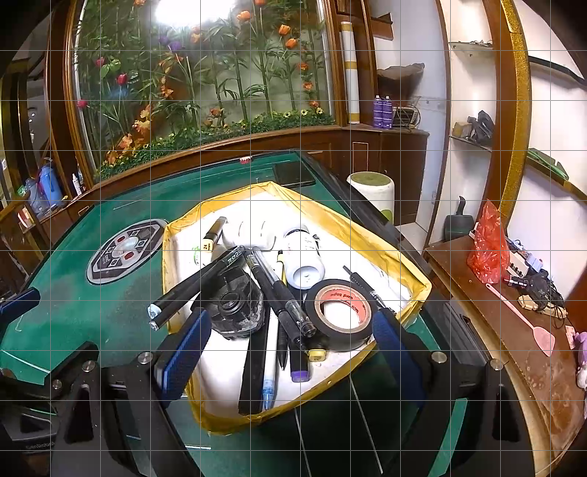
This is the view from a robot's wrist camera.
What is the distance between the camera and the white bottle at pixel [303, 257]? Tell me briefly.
Around 7 inches.

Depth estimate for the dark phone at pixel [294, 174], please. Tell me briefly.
19 inches or so.

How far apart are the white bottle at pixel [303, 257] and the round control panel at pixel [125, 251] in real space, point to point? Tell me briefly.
Estimated: 13 inches.

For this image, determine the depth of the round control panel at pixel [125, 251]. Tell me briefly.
The camera is 13 inches from the round control panel at pixel [125, 251].

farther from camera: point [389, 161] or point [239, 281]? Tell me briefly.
That would be point [389, 161].

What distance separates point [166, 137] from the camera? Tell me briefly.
It's 46 inches away.

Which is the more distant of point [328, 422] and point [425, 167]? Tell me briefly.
Point [425, 167] is more distant.

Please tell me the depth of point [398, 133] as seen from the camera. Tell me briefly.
Point [398, 133] sits about 46 inches away.

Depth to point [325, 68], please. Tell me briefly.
Approximately 43 inches.

